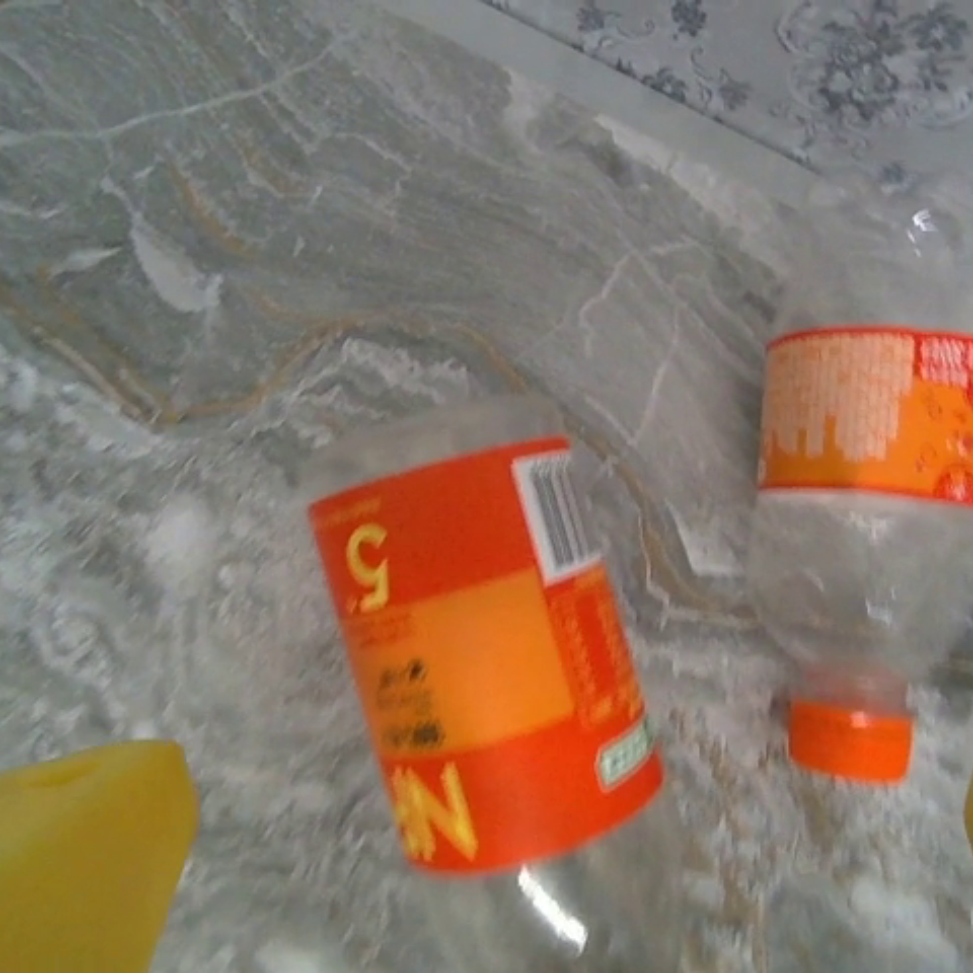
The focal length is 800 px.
Which would a vertical shutter slit moving right-to-left across the frame expose last, the dented bottle near column 878, row 548 or the barcode bottle near column 487, row 659?
the barcode bottle

Which object has less sideways clearance from the picture's left border, the dented bottle near column 878, row 548 or the barcode bottle near column 487, row 659?
the barcode bottle

